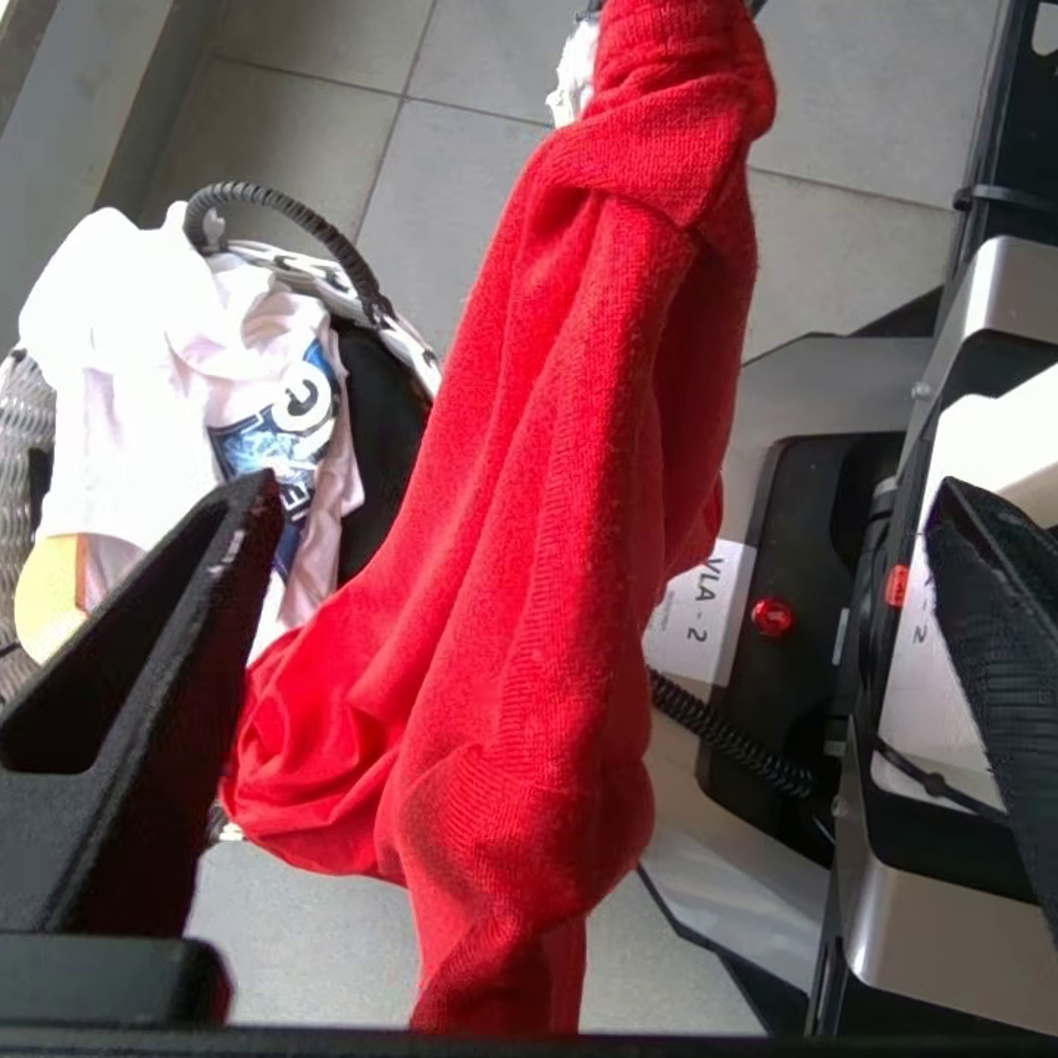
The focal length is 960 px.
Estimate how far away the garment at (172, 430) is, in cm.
62.0
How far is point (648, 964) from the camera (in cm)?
85.6
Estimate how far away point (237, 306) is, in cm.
61.0
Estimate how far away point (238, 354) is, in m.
0.623
